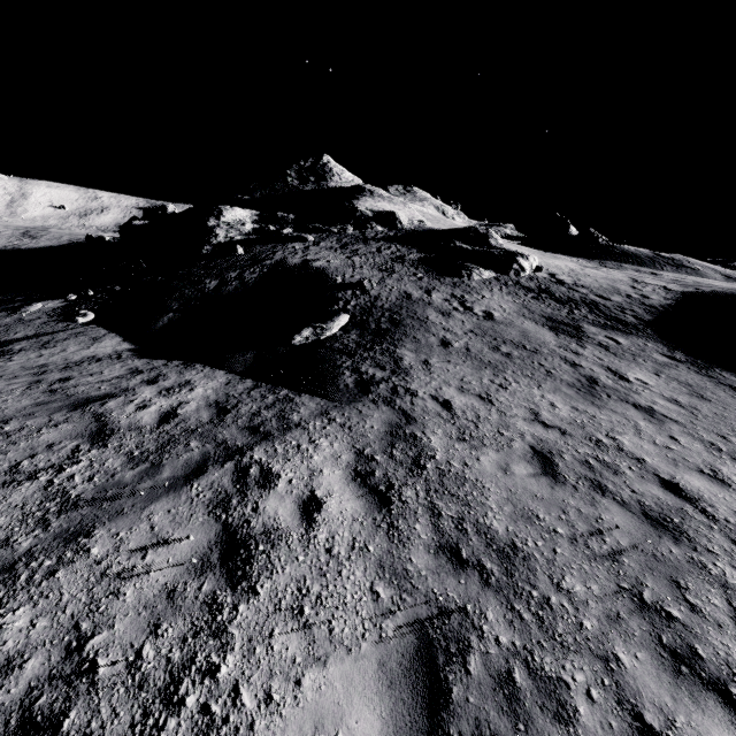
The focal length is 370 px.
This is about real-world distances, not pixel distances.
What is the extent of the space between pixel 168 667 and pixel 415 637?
7.70ft

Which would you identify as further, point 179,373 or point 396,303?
point 396,303

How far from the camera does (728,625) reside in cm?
401

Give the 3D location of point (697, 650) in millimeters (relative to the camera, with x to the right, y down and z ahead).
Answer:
(3368, 2886, 3762)

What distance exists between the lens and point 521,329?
1366 centimetres

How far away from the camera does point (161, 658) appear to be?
338 centimetres

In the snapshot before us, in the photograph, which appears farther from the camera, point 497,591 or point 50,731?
point 497,591

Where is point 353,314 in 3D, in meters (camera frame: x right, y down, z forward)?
(-0.57, -2.11, 14.50)

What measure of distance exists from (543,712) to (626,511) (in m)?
3.26

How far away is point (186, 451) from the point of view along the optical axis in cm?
623

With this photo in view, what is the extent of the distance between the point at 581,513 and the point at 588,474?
1.10 metres

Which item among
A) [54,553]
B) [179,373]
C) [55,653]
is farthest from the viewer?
[179,373]

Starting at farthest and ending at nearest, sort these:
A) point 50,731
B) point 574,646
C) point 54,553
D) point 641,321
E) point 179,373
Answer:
point 641,321 > point 179,373 > point 54,553 > point 574,646 > point 50,731

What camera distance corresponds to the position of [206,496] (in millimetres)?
5133

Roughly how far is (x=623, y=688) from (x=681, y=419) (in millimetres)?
6923

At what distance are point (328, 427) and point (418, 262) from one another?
18017mm

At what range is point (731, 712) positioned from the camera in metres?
3.32

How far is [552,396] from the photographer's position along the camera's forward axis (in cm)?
898

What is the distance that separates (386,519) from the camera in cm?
517

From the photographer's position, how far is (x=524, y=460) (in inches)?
254

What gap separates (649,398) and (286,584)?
946cm

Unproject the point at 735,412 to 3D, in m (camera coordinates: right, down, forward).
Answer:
(8.70, 1.05, 8.71)

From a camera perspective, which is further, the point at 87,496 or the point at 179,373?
the point at 179,373
